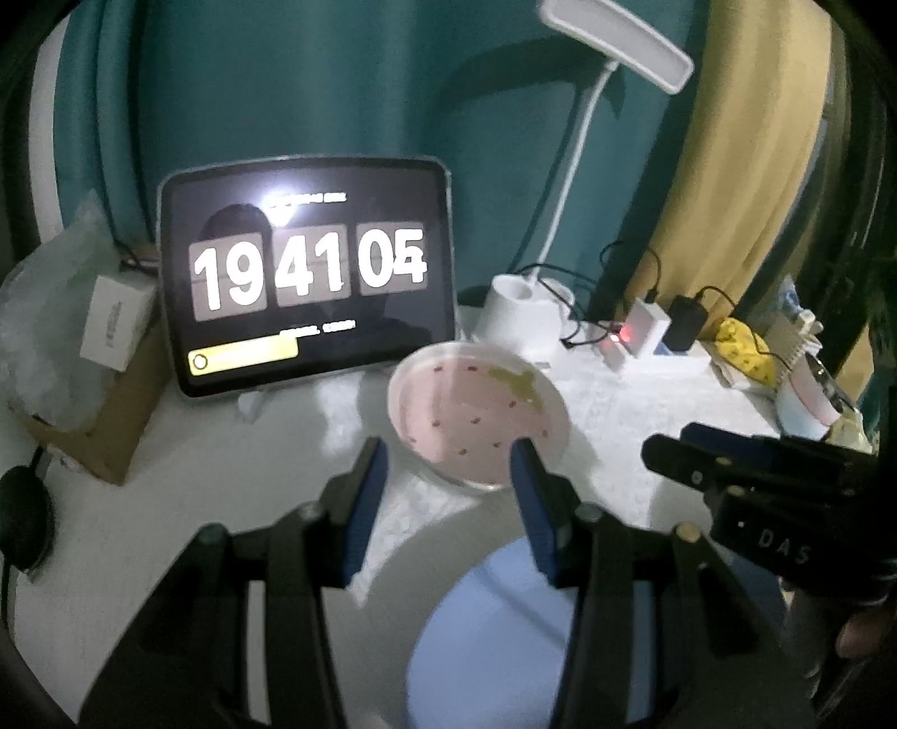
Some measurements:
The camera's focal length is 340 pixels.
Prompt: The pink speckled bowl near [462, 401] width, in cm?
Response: 11.4

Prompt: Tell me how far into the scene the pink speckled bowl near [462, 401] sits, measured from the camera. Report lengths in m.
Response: 0.268

